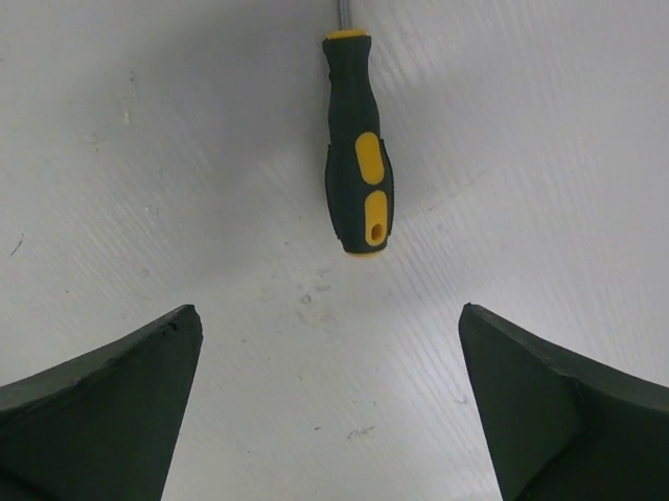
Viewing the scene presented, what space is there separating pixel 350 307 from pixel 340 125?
0.090 m

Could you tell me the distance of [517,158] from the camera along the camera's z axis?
18.7cm

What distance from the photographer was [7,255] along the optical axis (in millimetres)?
200

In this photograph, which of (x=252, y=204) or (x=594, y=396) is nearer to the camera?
(x=594, y=396)

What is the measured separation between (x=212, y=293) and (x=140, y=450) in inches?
4.52

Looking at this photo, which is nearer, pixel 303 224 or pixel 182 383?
pixel 182 383

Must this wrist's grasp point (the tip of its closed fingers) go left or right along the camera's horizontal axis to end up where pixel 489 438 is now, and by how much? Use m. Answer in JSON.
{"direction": "right", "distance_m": 0.043}

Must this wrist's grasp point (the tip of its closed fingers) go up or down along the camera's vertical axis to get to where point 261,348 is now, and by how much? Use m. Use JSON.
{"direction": "down", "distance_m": 0.030}

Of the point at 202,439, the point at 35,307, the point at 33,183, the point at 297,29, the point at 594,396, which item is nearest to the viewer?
the point at 594,396

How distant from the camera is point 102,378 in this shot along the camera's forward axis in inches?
3.32

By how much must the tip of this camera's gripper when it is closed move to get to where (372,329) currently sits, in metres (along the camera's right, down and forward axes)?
(0.020, 0.020, 0.074)

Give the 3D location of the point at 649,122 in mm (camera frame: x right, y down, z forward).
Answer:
(128, -52, 182)

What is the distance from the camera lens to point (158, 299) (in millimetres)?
212

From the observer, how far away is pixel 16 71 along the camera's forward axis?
0.550 ft

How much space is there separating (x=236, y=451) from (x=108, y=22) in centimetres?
22.1

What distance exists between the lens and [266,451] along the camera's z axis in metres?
0.258

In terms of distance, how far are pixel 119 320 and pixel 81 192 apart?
0.065m

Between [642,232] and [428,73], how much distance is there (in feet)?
0.406

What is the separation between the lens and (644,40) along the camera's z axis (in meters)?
0.168

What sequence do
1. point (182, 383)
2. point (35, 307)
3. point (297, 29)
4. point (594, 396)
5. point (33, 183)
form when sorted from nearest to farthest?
point (594, 396) < point (182, 383) < point (297, 29) < point (33, 183) < point (35, 307)

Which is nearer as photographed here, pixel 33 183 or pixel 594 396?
pixel 594 396

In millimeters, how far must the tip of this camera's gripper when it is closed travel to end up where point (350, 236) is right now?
40

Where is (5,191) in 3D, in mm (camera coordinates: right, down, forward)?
(-138, -25, 188)

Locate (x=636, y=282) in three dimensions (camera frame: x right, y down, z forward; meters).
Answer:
(0.145, 0.015, 0.215)

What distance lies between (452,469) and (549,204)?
0.171 meters

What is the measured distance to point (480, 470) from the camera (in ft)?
0.903

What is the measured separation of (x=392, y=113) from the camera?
0.584ft
